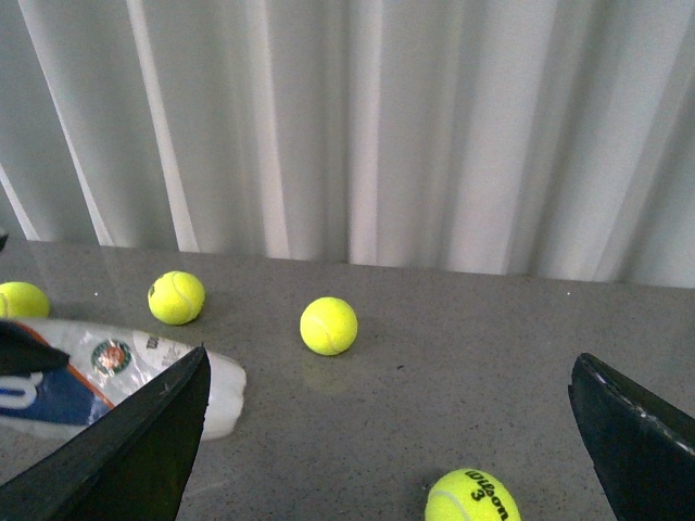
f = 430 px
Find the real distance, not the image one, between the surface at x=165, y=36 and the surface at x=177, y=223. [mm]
About 279 millimetres apart.
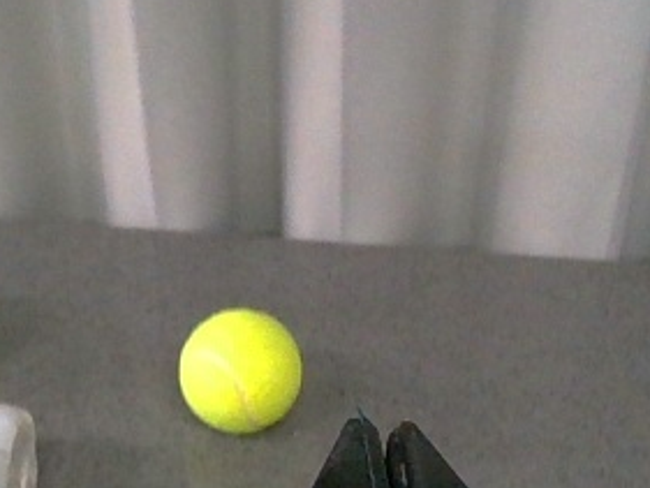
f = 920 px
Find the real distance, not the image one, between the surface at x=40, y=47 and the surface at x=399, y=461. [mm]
About 647 millimetres apart.
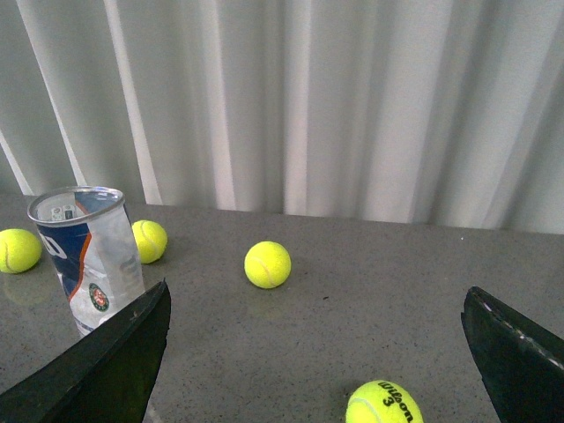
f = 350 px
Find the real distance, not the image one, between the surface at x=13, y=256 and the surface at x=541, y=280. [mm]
About 803 millimetres apart.
